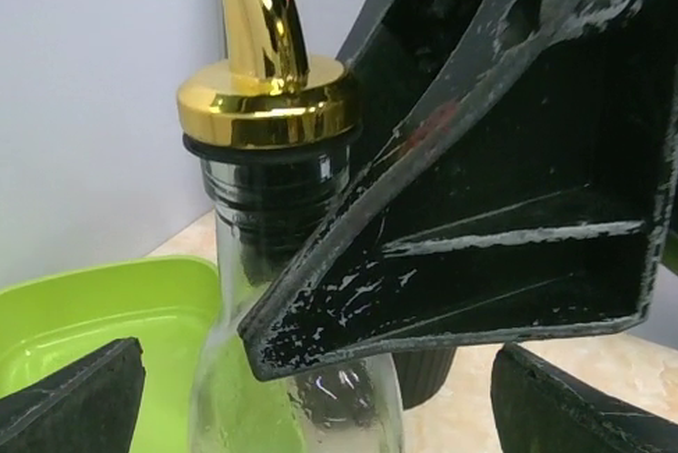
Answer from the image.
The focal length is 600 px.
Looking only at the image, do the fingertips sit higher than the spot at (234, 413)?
yes
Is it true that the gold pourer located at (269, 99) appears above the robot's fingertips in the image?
yes
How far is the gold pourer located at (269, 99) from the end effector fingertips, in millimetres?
70 millimetres
